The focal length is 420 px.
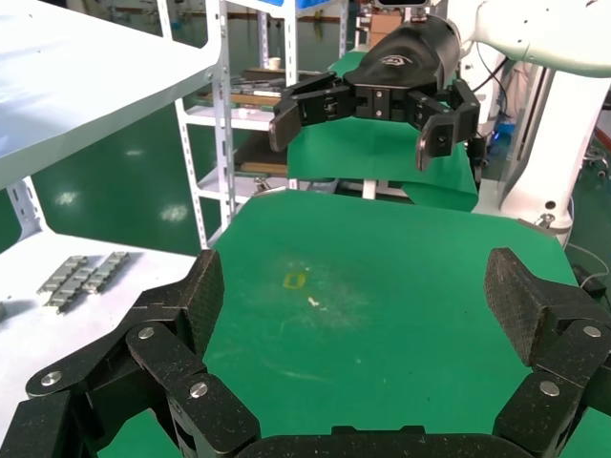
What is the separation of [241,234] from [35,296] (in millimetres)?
399

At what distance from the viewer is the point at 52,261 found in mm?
866

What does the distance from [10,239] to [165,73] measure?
232.9 cm

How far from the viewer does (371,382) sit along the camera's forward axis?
48.9 centimetres

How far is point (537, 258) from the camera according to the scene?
707 millimetres

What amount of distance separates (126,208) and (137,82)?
2127 millimetres

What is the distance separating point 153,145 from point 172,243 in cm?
134.7

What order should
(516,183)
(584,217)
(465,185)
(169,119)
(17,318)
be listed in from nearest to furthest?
1. (17,318)
2. (465,185)
3. (516,183)
4. (584,217)
5. (169,119)

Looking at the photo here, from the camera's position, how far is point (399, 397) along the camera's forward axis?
0.472m

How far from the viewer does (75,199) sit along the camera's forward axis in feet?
8.311

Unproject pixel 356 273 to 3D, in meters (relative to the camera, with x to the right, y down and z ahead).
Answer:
(0.082, 0.071, 0.660)

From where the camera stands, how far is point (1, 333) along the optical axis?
0.700 meters

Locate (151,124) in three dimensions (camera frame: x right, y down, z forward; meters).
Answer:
(-1.308, -0.889, 3.601)

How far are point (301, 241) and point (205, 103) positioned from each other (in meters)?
1.264

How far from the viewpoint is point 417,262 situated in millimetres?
686

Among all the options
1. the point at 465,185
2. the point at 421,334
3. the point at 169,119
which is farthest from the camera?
the point at 169,119

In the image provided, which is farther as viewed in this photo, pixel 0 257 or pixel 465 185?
pixel 465 185

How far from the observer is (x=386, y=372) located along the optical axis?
0.500m

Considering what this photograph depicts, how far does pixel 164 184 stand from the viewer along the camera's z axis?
8.959ft

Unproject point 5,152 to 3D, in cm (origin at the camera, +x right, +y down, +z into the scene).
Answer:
(-24.2, -6.2, 34.5)

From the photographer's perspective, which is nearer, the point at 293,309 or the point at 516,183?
the point at 293,309

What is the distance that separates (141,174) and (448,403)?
8.999ft

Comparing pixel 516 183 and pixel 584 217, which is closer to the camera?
pixel 516 183
